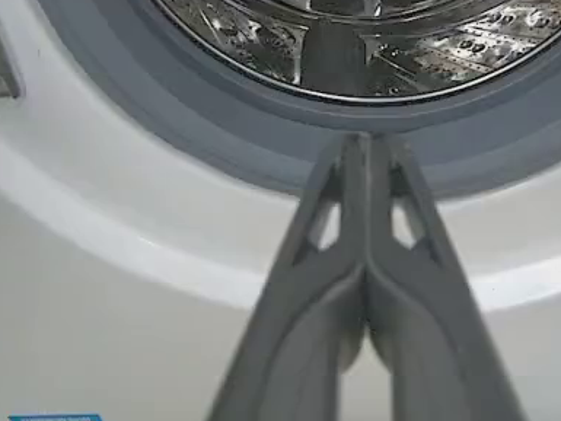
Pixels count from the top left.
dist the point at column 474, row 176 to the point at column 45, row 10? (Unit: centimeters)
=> 23.9 cm
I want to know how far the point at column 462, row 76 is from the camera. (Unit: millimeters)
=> 469 mm.
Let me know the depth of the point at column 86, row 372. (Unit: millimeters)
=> It's about 521 mm away.
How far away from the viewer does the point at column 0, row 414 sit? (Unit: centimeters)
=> Approximately 57.2 cm.
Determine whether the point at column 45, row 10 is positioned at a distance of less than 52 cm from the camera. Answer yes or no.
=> yes
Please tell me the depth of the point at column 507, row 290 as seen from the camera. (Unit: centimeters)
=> Depth: 43.6 cm.
